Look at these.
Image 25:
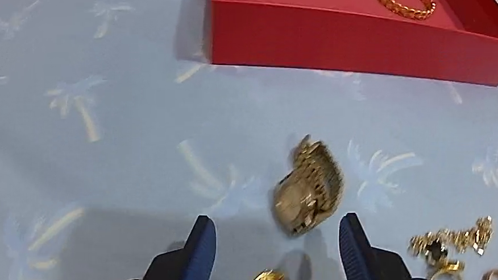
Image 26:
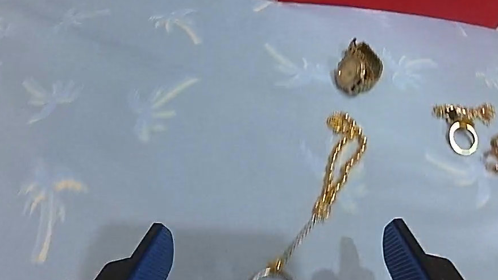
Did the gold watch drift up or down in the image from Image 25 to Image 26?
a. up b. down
a. up
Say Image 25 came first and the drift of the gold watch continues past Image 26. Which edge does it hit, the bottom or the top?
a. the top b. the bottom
a. the top
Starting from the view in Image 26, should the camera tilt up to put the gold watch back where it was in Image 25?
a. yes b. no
a. yes
